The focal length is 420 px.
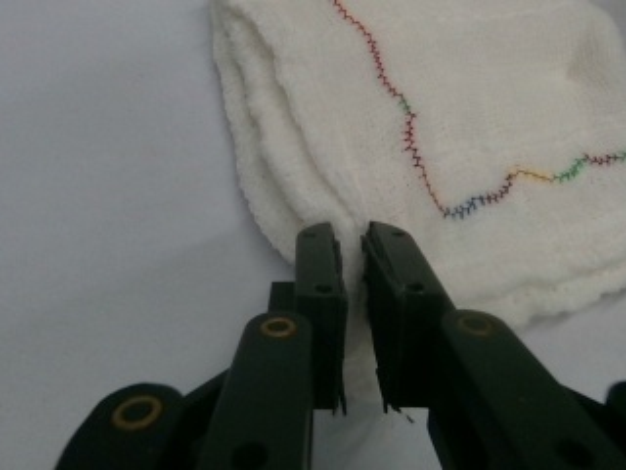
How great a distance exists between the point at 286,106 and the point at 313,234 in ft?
0.114

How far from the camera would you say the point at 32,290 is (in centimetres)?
9.9

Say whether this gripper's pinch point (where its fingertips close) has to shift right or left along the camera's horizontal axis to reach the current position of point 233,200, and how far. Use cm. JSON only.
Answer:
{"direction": "left", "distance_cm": 3.0}

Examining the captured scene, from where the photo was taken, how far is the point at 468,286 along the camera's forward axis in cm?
9.8

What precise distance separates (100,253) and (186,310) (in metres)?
0.026

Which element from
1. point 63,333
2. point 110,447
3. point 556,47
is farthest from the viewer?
point 556,47

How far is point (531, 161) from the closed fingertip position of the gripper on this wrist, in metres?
0.056

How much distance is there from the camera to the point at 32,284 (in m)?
0.099

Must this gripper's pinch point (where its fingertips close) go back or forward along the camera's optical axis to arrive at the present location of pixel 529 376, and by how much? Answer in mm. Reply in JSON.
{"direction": "back", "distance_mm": 56}

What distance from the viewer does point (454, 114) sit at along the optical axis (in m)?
0.113

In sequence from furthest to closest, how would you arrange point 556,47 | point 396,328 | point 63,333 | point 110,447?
point 556,47
point 63,333
point 396,328
point 110,447

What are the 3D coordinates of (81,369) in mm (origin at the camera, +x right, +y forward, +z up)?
(-53, 95, -31)

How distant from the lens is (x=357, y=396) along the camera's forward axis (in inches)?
3.48

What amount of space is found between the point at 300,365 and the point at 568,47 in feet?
0.447

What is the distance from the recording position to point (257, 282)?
11.1 centimetres

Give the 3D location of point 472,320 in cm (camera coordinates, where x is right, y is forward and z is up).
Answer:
(2.5, 6.6, -1.3)

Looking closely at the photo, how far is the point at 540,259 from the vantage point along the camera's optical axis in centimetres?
10.5

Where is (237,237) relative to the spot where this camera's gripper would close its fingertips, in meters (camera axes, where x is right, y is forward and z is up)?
(-0.029, 0.002, 0.006)

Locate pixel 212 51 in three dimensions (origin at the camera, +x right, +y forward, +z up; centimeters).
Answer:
(-3.3, 13.5, 5.9)

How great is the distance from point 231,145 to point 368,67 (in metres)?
0.043

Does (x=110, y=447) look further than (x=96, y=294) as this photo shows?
No

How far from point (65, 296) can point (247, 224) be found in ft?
0.156

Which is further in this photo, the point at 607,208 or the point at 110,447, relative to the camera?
the point at 607,208

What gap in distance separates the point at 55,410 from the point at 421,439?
0.084 metres

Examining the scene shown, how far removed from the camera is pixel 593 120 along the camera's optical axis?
0.124m

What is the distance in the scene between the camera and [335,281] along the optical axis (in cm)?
7.3

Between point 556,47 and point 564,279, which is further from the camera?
point 556,47
